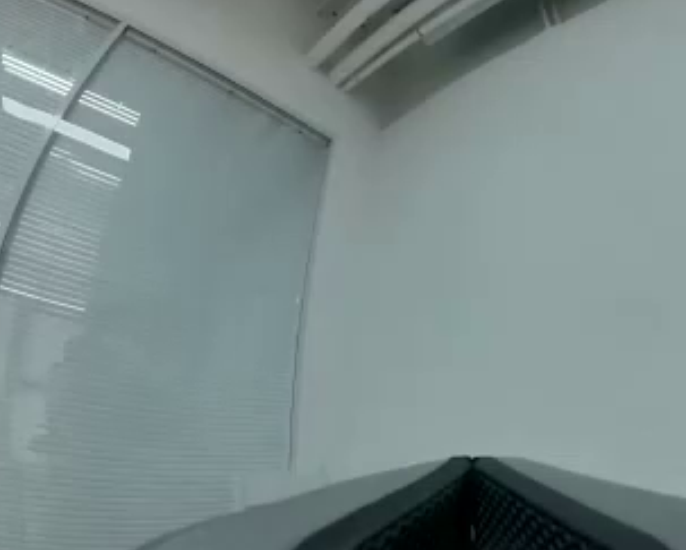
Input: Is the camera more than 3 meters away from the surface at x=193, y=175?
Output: no
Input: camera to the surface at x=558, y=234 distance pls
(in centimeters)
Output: 89.3 centimeters
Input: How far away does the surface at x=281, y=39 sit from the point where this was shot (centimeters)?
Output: 173.1 centimeters
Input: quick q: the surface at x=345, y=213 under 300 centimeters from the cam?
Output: yes
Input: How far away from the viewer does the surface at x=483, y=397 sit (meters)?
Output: 0.943 meters
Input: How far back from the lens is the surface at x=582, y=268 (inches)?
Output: 31.2 inches
